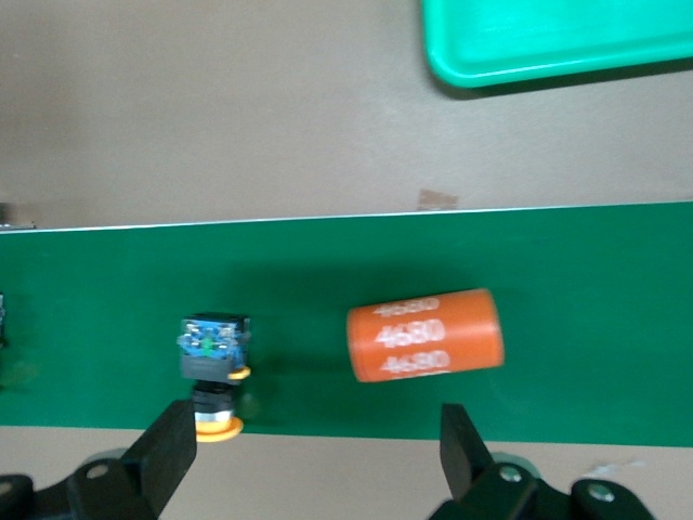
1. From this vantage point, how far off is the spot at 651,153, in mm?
Close to 293 mm.
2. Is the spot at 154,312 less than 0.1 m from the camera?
No.
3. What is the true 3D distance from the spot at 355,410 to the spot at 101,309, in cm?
Roughly 18.9 cm in a straight line.
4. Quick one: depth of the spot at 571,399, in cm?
The depth is 25.5 cm.
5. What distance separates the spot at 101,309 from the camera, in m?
0.289 m.
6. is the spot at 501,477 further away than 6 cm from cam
Yes.
